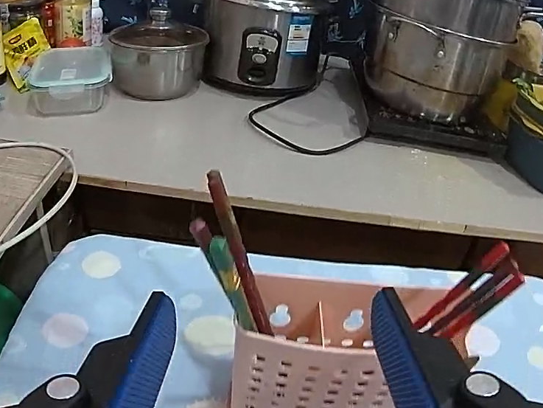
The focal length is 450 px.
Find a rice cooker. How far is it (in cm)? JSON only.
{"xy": [267, 8], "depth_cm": 75.9}
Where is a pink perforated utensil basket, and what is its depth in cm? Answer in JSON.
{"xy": [308, 384], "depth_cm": 29.7}
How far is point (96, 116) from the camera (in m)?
0.725
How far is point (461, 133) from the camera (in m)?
0.763
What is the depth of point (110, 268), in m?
0.499
